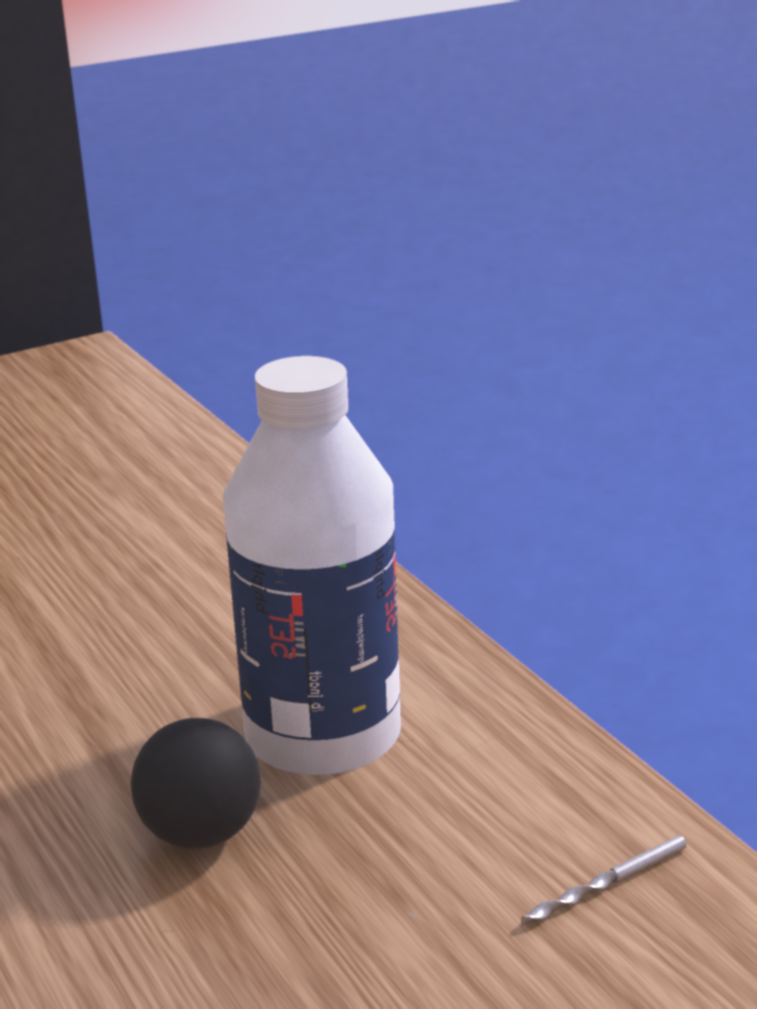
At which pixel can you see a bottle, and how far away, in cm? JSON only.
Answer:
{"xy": [312, 577], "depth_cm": 51.4}

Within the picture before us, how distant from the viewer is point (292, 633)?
0.524 m

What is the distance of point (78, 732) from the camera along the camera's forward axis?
0.579m

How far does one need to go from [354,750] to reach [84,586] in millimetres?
178

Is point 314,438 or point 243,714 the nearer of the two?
point 314,438

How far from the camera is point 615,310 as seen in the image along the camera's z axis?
292.4 cm

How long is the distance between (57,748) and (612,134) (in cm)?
369.5

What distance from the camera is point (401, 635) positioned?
630 millimetres

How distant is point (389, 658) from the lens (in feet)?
1.797

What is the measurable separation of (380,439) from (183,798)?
1979 mm

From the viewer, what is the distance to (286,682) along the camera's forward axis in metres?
0.535

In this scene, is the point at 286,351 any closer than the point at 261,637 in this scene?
No

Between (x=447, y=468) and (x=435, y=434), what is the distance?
0.124 m

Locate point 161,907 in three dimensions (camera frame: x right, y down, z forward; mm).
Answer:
(-69, 128, 494)

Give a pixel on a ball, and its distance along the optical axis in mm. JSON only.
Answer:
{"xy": [195, 782], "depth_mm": 494}

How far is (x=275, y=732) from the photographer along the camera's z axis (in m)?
0.548

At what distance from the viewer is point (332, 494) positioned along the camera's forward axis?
0.507 metres

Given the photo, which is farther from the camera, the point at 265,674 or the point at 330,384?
the point at 265,674

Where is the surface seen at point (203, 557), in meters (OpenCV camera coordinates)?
(-0.078, 0.023, 0.692)
